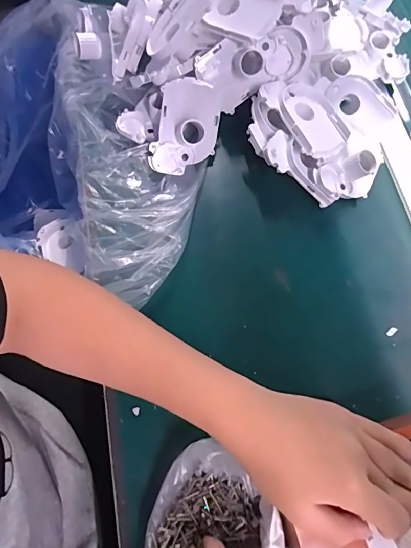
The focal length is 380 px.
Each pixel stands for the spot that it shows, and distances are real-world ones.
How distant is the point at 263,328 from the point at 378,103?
289 mm

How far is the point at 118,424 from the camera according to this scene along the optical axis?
1.126ft

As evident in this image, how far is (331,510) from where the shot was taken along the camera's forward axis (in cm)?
25.7

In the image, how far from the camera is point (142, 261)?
378 mm

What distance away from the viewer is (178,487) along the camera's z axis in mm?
315

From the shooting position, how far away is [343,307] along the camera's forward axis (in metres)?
0.39

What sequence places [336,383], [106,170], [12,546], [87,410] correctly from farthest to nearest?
[87,410] > [106,170] > [336,383] > [12,546]

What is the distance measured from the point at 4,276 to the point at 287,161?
0.930 ft

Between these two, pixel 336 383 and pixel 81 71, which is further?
pixel 81 71

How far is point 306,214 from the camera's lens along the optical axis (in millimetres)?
417

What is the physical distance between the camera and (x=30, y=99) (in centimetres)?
49.9

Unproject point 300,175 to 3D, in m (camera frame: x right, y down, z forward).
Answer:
(0.099, -0.104, 0.396)

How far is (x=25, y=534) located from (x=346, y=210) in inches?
15.95

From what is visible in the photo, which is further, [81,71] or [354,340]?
[81,71]

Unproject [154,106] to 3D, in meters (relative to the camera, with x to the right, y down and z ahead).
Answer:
(-0.056, -0.186, 0.409)

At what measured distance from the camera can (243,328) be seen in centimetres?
37.8

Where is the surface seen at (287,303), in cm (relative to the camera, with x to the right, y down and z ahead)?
(8.1, 2.8, 38.7)

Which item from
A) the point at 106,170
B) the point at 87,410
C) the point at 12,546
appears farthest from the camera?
the point at 87,410

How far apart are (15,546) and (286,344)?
259 millimetres

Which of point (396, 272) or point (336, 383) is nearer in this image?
point (336, 383)

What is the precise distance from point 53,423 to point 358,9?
610mm

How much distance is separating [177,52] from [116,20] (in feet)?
0.27

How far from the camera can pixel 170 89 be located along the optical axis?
38.8 cm
